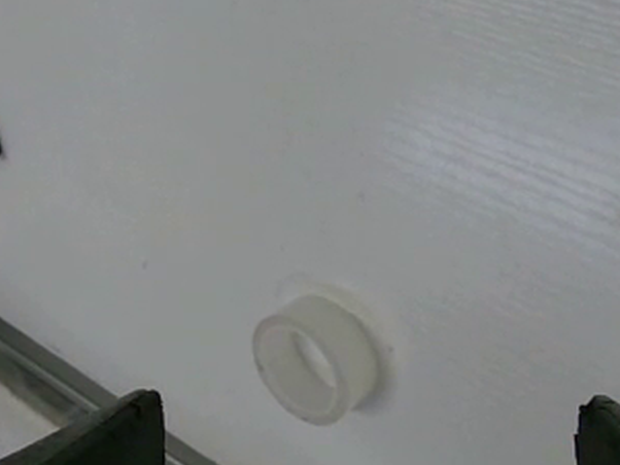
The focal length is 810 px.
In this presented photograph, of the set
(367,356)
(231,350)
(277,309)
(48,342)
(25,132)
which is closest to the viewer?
(367,356)

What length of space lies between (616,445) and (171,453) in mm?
386

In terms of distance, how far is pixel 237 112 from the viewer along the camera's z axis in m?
0.317

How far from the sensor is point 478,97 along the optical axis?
245 millimetres

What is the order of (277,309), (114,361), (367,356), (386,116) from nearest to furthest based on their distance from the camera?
1. (386,116)
2. (367,356)
3. (277,309)
4. (114,361)

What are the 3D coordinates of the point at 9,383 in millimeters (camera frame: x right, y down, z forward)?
(-205, 104, 569)

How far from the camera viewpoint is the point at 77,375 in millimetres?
506

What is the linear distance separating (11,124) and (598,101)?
31.3 cm

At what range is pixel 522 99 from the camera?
0.235m

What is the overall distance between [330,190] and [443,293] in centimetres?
5.7

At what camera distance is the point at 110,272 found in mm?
428

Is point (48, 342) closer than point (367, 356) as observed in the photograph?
No

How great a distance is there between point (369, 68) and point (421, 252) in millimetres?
65

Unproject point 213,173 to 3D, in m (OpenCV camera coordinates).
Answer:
(-0.039, -0.023, 0.342)

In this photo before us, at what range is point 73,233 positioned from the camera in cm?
43.6

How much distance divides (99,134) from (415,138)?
0.574 feet

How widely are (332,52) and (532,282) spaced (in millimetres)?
101

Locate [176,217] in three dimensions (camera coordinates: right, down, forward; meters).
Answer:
(-0.059, -0.006, 0.371)

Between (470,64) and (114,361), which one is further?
(114,361)

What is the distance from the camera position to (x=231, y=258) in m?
0.356

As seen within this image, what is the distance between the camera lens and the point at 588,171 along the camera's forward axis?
0.229m

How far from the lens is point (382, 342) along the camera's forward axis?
0.314 metres

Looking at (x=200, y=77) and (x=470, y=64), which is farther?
(x=200, y=77)
